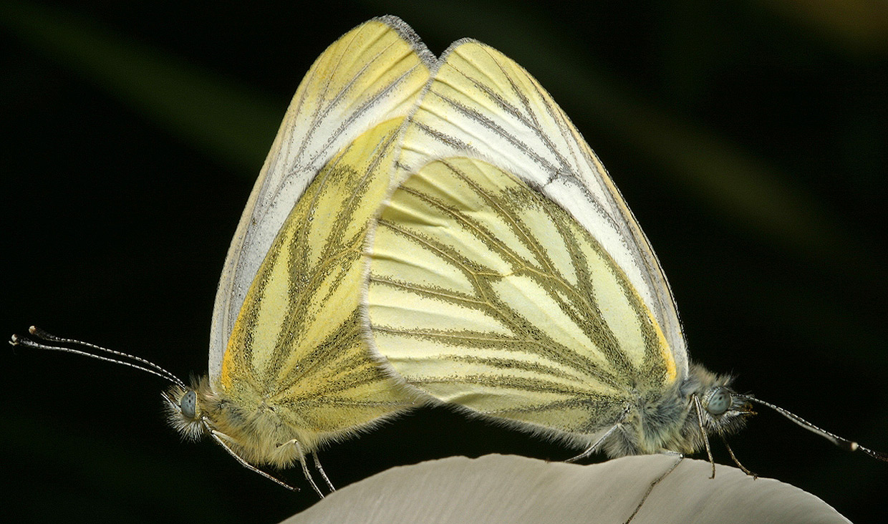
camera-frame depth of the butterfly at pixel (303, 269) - 3in
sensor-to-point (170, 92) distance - 3in
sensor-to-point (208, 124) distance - 3in
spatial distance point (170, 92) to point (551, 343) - 1in
